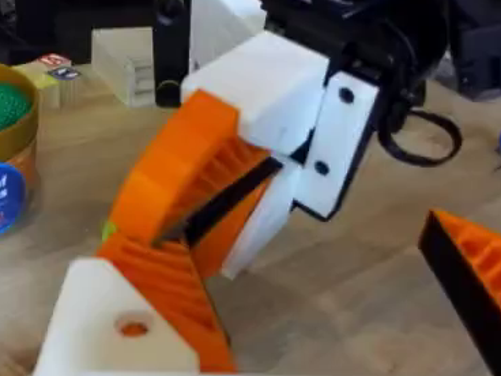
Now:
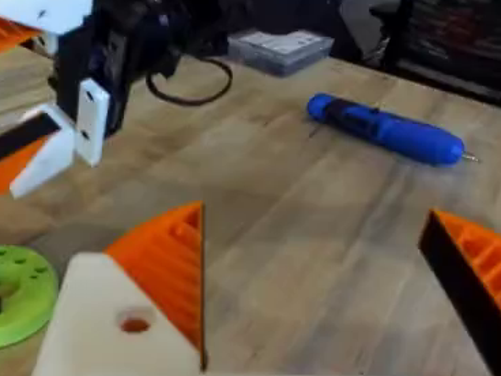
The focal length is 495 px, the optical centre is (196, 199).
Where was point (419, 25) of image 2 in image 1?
out of view
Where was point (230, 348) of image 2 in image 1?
[366, 357]
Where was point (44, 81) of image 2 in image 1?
hidden
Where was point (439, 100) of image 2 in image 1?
out of view
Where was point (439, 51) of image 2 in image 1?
out of view
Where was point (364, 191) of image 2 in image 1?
out of view
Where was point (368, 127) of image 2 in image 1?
out of view
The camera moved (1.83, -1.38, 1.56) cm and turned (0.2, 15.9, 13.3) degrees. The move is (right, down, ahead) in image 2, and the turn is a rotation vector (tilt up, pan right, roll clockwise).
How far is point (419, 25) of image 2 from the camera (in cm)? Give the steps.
Match in image 1: out of view, so can't triangulate
Depth by eye ≈ 181.4 cm
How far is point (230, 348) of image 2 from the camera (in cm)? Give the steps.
Match in image 1: (366, 357)
Lens distortion: small
Without the rotation = (366, 357) rotated by (-0.2, -15.9, -13.3) degrees = (253, 324)
Parallax in y = 324 - 348 = -24 px
Pixels from centre = 324 - 199 = 125 px
Depth = (focal length × move down - pixels from centre × move ahead) / parallax = (495 × (-1.38) - 125 × 1.56) / (-24) = (-683.1 - 195) / (-24) = -878.1 / (-24) = 36.6 cm
